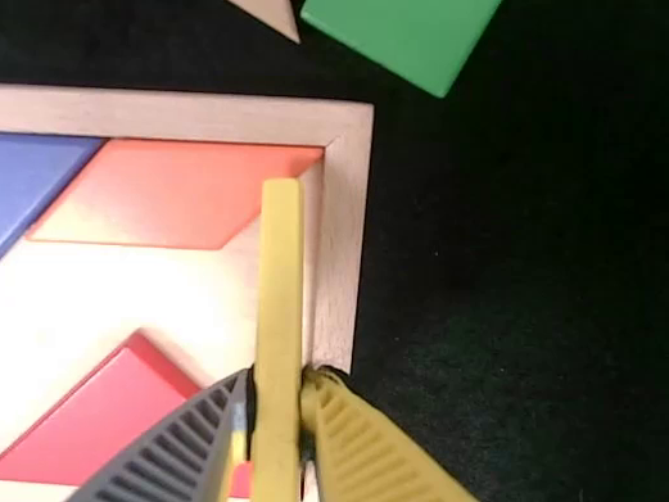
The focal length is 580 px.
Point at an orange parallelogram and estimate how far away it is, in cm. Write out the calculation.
Pixel: (171, 191)
Opposite edges: (171, 247), (176, 141)
Apparent size = √((176 - 171)² + (247 - 141)²) = 106 px
Actual size ≈ 2.6 cm
Distance from the camera = focal length × actual size / apparent size = 580 × 2.6 / 106 = 14.2 cm
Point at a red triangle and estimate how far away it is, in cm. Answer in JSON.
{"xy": [102, 424], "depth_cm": 16.7}
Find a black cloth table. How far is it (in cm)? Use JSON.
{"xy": [537, 256], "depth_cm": 14.1}
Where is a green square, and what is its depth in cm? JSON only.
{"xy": [408, 30], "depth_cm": 12.0}
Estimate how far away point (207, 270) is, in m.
0.15
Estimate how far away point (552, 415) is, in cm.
15.9
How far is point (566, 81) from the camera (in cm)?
12.6
